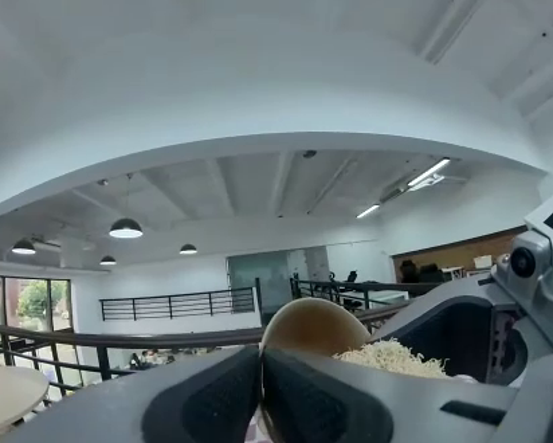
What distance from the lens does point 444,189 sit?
5.078m

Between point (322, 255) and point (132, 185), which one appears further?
point (322, 255)

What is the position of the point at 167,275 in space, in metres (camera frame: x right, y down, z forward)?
(-3.826, 1.855, 6.318)

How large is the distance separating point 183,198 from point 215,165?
1701 millimetres

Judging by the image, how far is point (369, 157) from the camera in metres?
4.463

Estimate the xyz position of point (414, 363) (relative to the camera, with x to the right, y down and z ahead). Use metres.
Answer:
(0.081, 0.078, 0.088)

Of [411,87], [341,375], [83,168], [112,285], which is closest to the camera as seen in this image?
[341,375]

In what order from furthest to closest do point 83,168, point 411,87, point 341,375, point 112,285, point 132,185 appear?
point 112,285 > point 132,185 > point 411,87 > point 83,168 > point 341,375

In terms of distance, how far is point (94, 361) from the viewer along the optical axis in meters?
3.987

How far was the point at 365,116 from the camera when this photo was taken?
56.61 inches

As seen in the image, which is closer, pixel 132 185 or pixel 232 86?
pixel 232 86

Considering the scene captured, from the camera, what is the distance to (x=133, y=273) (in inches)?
240.93

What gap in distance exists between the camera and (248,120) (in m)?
1.303

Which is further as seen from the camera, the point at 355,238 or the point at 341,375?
the point at 355,238

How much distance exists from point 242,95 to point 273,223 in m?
5.719

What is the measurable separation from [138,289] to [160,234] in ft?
7.243

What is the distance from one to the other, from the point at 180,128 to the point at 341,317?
1.488 meters

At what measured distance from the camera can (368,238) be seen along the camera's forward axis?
7.211m

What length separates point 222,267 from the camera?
6638 millimetres

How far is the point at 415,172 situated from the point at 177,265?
25.715ft

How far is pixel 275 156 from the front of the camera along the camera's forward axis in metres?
4.312

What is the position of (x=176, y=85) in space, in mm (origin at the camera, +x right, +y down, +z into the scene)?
(-743, -1080, 1334)

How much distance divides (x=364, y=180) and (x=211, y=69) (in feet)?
16.569
